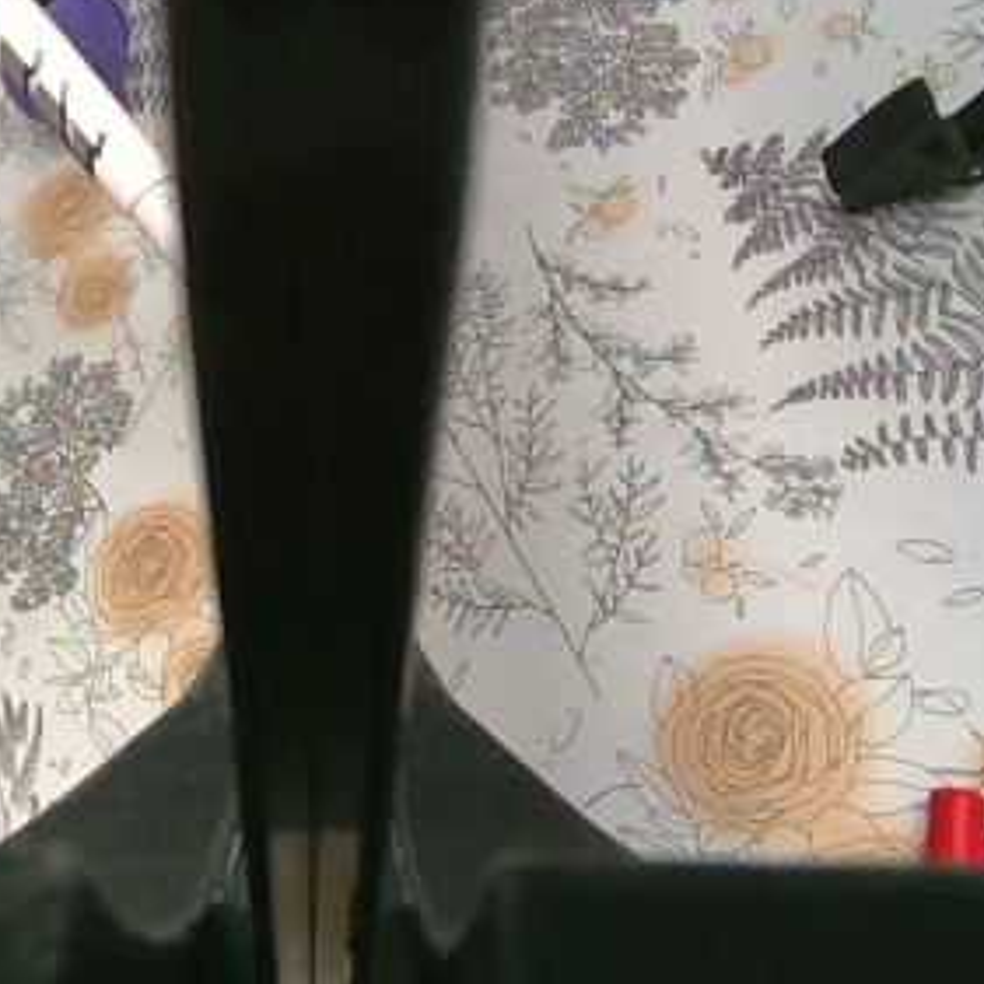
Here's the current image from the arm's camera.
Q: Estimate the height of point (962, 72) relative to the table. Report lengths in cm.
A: It's 0.0 cm up.
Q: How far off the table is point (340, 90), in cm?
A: It's 28.0 cm up.
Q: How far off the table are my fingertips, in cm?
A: The tips are 18.2 cm up.
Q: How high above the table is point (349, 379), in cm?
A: Its height is 27.1 cm.
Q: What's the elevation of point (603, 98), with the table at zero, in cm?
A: Its height is 0.0 cm.
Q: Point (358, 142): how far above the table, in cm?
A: It's 27.9 cm up.
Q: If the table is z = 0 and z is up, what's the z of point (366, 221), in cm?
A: It's 27.6 cm up.
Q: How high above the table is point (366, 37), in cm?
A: Its height is 28.1 cm.
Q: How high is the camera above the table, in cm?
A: The camera is at 31.1 cm.
